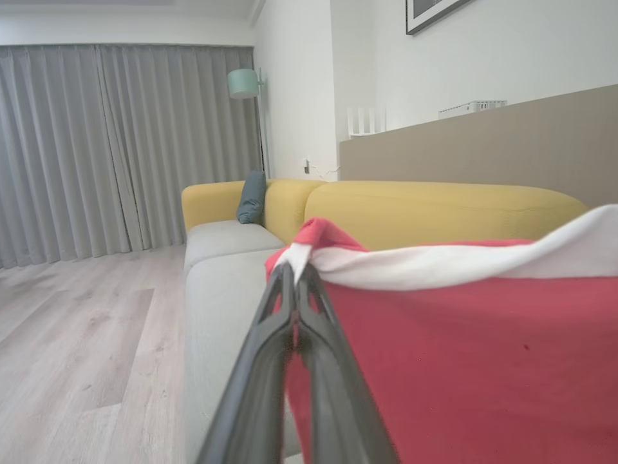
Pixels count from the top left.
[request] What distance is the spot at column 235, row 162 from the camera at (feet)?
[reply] Its depth is about 12.0 ft.
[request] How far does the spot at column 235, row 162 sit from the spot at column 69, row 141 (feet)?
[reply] Somewhere around 5.5 ft.
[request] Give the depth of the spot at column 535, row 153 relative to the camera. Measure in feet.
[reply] Its depth is about 2.8 ft.
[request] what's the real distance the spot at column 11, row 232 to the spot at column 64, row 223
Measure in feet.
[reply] Close to 1.6 ft.
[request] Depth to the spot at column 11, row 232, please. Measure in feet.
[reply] Its depth is about 9.6 ft.
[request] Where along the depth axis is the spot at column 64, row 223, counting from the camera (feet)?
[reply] Around 10.2 ft.
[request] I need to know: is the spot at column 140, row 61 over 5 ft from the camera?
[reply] yes
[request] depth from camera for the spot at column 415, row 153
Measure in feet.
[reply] It's roughly 4.2 ft from the lens.
